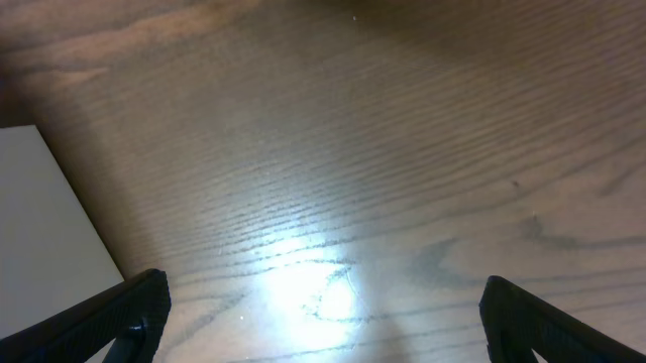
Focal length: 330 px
Seen from the camera, the pale slab seen at [40, 232] lies at a depth of 19.8 cm.
Seen from the camera, point [591, 139] lies at a depth of 21.1 cm.
Seen from the camera, point [613, 97] lies at a depth of 20.4 cm.
Seen from the camera, point [65, 248] lies at a depth of 20.9 cm.
Seen from the camera, point [58, 34] lies at a depth of 20.8 cm.
Seen from the camera, point [54, 38] lies at a depth of 20.9 cm.
In this image, the depth of point [350, 139] is roughly 21.8 cm.
